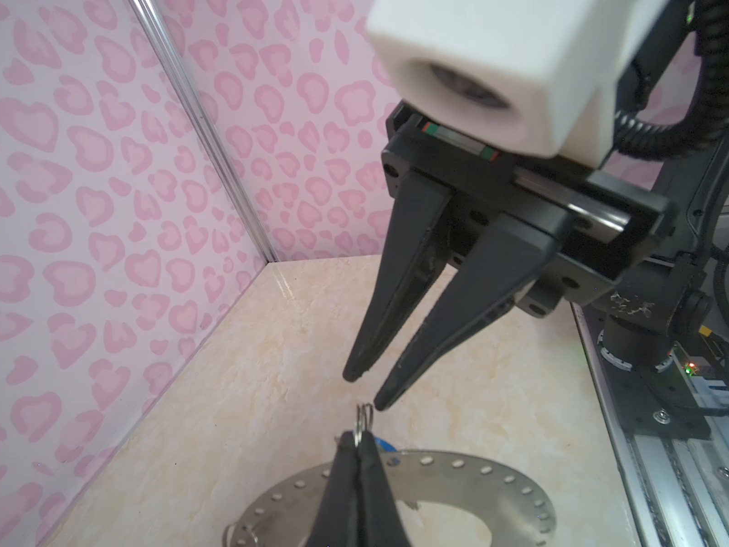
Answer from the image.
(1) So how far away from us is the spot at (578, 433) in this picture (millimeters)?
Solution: roughly 354 mm
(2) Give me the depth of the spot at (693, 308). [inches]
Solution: roughly 11.8 in
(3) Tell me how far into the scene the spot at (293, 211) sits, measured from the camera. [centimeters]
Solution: roughly 82.2 cm
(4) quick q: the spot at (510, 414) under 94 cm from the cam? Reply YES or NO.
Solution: YES
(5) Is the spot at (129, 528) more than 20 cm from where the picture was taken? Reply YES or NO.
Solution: YES
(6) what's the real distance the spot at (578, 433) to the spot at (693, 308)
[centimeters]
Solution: roughly 16.3 cm
